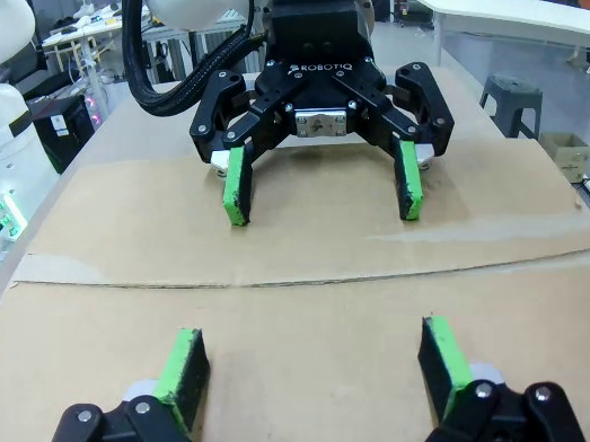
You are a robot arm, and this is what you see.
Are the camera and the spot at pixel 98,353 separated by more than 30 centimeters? nope
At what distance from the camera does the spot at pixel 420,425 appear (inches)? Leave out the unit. 4.9
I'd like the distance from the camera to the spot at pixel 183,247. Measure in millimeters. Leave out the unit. 204
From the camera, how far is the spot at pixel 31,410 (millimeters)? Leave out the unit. 122
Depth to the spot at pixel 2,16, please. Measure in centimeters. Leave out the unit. 44.7
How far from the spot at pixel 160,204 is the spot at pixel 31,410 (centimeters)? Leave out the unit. 13.9
